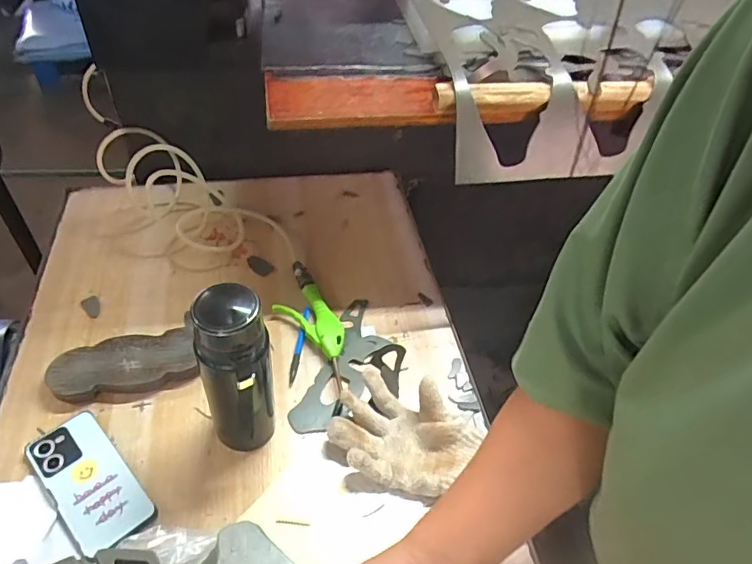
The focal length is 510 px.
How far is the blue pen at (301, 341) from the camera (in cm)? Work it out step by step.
Opposite edges: (308, 306), (290, 385)
Actual span across the line of sight ≈ 11.1 cm
Span in pixels = √((308 - 290)² + (385 - 306)²) = 81 px
Depth = focal length · actual span / span in pixels = 510 · 11.1 / 81 = 69.9 cm
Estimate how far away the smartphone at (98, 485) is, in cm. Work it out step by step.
Opposite edges: (54, 428), (121, 540)
Actual span across the line of sight ≈ 14.5 cm
Span in pixels = √((121 - 54)² + (540 - 428)²) = 131 px
Depth = focal length · actual span / span in pixels = 510 · 14.5 / 131 = 56.5 cm
